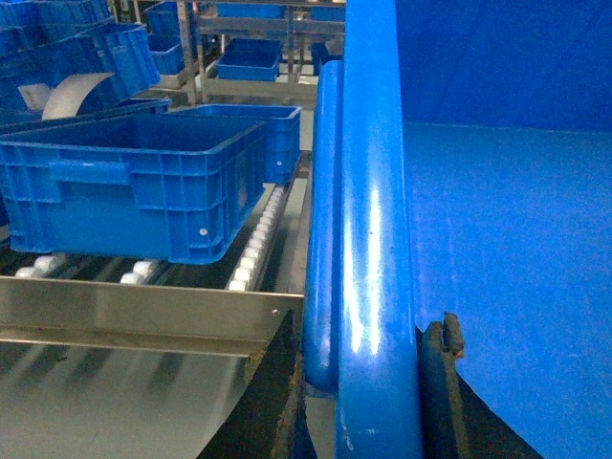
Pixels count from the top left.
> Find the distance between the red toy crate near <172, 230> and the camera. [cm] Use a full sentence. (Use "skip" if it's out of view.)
skip
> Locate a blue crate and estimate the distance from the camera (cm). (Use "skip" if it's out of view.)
<135, 186>, 54.4 centimeters
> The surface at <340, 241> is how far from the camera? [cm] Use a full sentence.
The surface at <340, 241> appears at a camera distance of 9.2 centimeters.
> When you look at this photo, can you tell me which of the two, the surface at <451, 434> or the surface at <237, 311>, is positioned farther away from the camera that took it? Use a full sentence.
Of the surface at <451, 434> and the surface at <237, 311>, the one sitting further away is the surface at <237, 311>.
